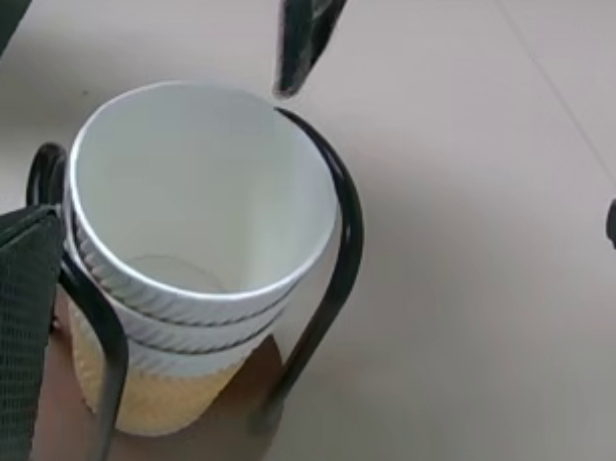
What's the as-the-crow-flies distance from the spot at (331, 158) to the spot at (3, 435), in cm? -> Roughly 15.5 cm
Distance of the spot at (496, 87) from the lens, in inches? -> Roughly 18.7 in
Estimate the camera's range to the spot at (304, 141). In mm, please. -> Roughly 225 mm
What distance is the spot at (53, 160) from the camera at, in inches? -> Roughly 8.8 in
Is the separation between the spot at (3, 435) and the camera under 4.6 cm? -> No
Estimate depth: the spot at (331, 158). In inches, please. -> Roughly 8.8 in
